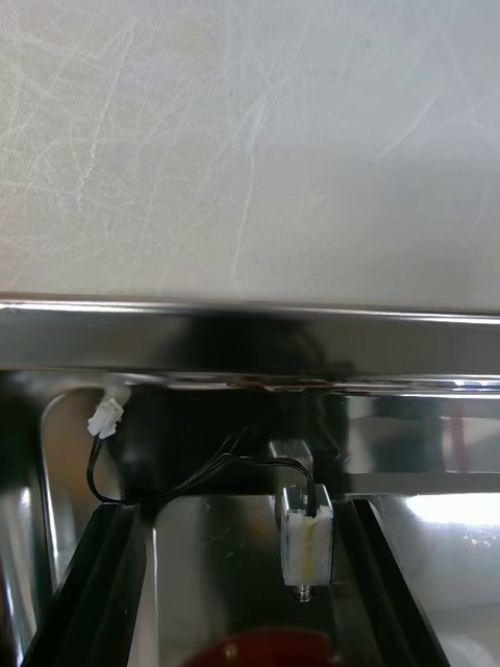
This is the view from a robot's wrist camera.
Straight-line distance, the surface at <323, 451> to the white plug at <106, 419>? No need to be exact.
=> 55 millimetres
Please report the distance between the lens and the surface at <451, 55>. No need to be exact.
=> 85 millimetres
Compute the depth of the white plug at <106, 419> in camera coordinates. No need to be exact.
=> 100 millimetres
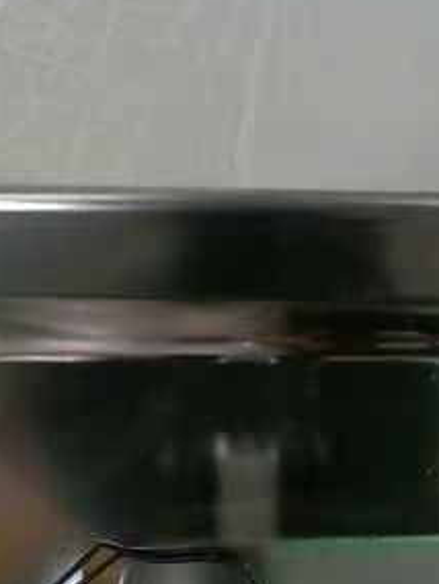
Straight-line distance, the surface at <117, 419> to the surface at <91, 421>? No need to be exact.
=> 4 millimetres
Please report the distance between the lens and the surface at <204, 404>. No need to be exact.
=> 121 millimetres
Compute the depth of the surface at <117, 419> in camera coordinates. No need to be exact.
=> 122 millimetres
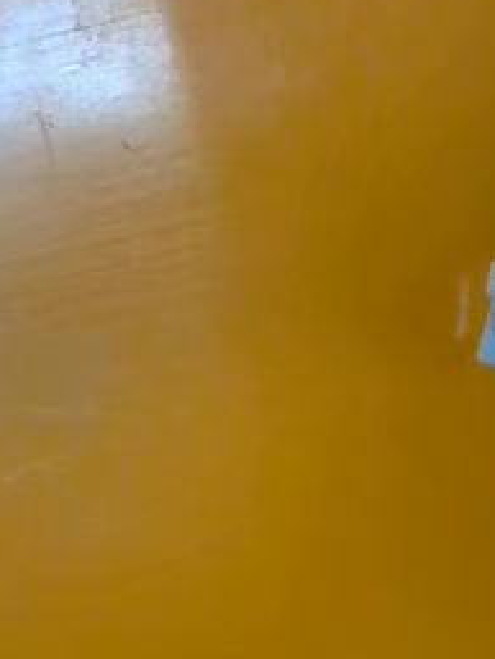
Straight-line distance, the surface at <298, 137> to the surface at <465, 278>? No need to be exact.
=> 19 millimetres
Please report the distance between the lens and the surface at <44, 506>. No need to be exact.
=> 96 millimetres
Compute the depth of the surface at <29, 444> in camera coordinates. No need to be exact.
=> 95 millimetres
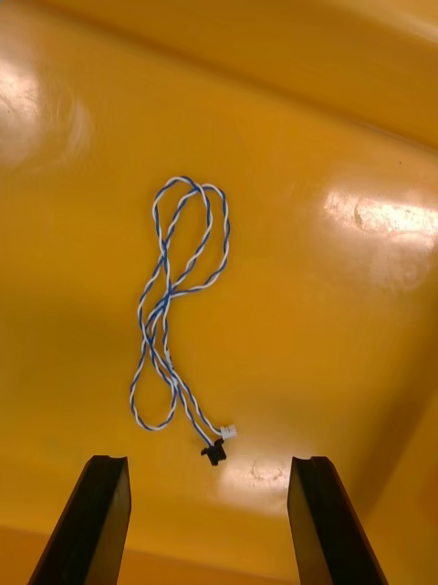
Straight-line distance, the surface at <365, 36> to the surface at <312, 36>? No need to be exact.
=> 17 millimetres
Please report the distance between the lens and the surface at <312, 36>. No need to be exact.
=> 123 millimetres
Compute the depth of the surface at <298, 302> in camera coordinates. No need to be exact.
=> 179 millimetres
